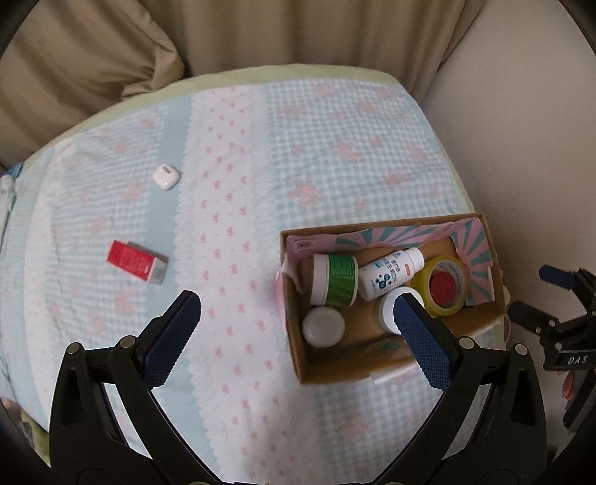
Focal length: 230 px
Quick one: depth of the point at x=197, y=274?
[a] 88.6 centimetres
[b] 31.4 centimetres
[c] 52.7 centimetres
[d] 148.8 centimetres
[b] 31.4 centimetres
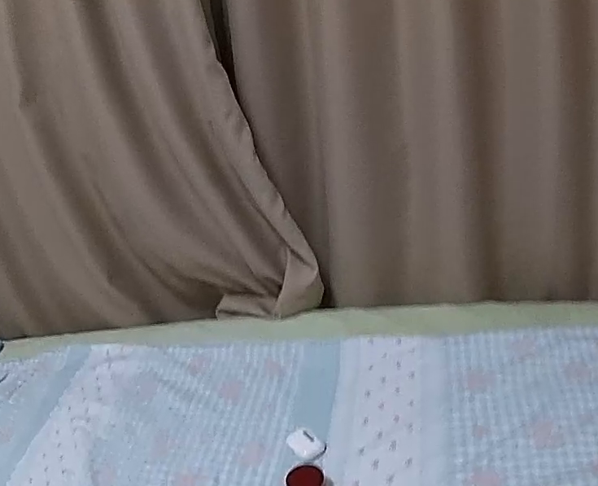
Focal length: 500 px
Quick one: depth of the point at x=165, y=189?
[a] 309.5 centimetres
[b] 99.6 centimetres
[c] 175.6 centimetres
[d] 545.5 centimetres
[b] 99.6 centimetres
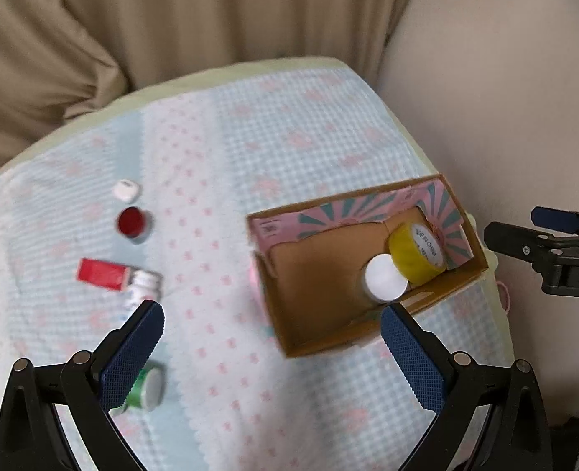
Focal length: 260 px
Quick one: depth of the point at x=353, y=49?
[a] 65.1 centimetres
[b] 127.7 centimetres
[a] 65.1 centimetres
